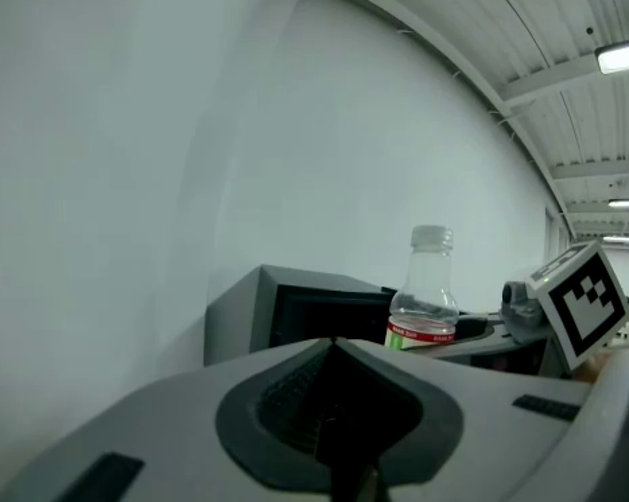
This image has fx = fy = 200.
Distance of the bottle @ (426, 296) from the lens? Answer in centimeters. Just the number.
16.2
Need the closer of the surface at (302, 72) and the surface at (177, 178) to the camera.
surface at (177, 178)
depth from camera for the surface at (493, 141)
Answer in centimeters. Just the number.
132.5
Estimate depth: the surface at (383, 358). Answer in centimeters. Just the number.
8.3
